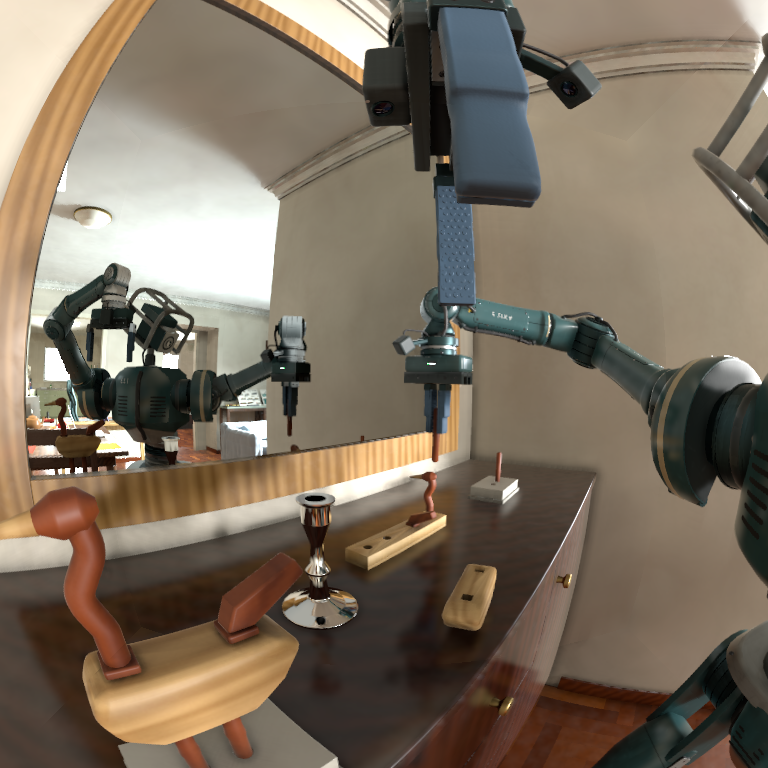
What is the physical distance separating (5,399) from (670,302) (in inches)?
57.26

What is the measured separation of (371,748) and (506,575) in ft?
1.051

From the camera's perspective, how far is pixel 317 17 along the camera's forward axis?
2.022ft

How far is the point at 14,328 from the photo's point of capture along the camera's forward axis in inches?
10.29

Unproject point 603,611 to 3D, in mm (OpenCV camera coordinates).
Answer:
(752, 779, 896)

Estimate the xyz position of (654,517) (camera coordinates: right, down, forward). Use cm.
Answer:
(83.5, 41.2, 83.6)

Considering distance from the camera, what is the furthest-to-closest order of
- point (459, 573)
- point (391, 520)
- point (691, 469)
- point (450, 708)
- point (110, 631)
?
point (391, 520) → point (459, 573) → point (691, 469) → point (450, 708) → point (110, 631)

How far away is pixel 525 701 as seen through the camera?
0.612 m

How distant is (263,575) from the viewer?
6.09 inches

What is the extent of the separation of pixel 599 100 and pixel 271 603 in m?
1.638

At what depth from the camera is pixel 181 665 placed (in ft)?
0.347

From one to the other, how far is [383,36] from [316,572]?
4.888 ft

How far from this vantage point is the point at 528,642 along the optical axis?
45.2 cm

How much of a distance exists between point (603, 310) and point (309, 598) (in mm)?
1095

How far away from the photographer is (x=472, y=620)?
11.16 inches

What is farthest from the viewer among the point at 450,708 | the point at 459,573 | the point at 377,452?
the point at 377,452

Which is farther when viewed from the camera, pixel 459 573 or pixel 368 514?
pixel 368 514

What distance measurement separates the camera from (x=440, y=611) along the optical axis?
35.4 cm

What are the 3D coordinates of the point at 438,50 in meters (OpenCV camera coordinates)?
(0.021, -0.130, 0.096)

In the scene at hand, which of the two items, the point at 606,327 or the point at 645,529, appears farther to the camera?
the point at 645,529

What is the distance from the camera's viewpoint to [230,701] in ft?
0.369

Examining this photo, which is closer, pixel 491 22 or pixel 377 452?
pixel 491 22

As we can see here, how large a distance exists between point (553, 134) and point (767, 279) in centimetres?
91.2
